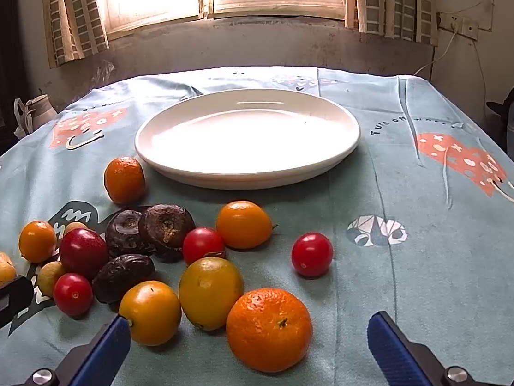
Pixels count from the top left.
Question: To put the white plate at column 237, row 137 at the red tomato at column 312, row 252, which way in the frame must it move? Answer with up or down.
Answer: down

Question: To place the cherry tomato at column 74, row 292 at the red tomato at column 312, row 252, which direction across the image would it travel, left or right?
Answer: right

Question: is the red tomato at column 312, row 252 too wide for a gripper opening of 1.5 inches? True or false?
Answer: false

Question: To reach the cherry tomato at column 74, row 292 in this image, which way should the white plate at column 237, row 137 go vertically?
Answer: down

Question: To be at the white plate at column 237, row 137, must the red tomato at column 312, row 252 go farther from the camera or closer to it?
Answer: farther

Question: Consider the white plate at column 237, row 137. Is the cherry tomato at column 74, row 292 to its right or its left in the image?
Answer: left

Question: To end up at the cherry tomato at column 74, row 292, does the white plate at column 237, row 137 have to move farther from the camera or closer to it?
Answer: closer

